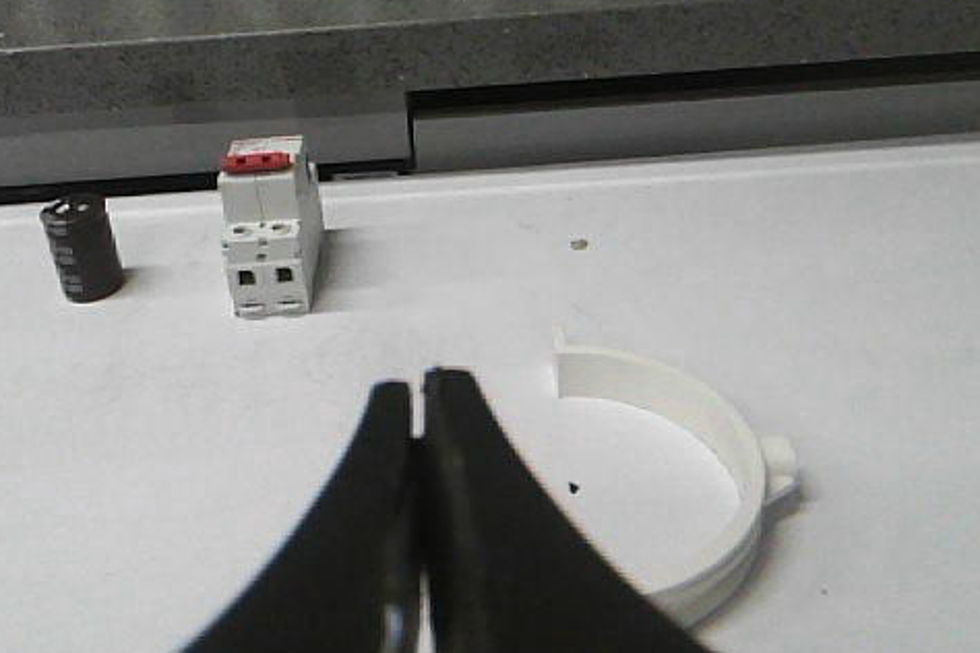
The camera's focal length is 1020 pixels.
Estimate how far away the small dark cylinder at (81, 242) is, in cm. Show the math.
True size ≈ 5.2 cm
Endpoints: (69, 197), (96, 299)
Apparent size = √((96 − 69)² + (299 − 197)²) = 106 px
Distance from the camera = focal length × true size / apparent size = 1020 × 5.2 / 106 = 50.0 cm
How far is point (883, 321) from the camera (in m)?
0.431
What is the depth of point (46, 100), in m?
0.558
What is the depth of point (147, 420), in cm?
41.5
